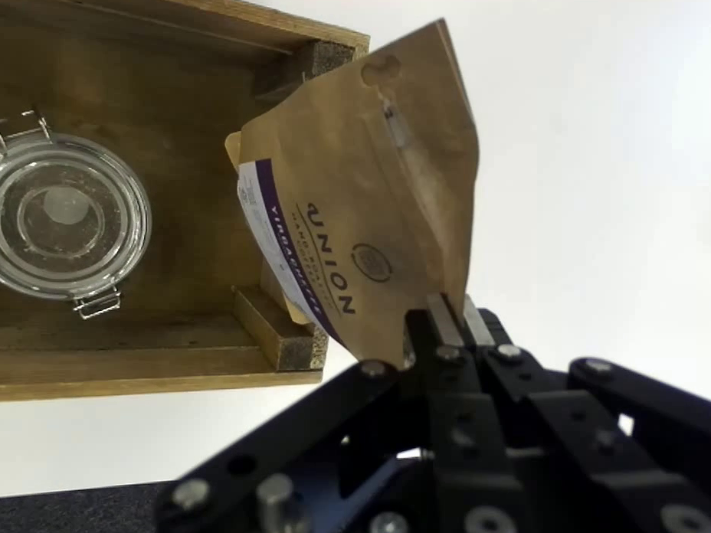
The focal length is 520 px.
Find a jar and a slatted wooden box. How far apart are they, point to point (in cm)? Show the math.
Jar: pixel (55, 201), depth ≈ 29.1 cm
Slatted wooden box: pixel (150, 67), depth ≈ 38.7 cm
Difference in the image plane ≈ 11.2 cm
Depth difference = 38.7 − 29.1 = 9.6 cm
Total distance = √(difference in the image plane² + depth difference²) = √(11.2² + 9.6²) = 14.8 cm
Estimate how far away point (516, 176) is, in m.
0.551
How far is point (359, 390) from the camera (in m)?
0.113
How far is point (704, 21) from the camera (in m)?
0.617
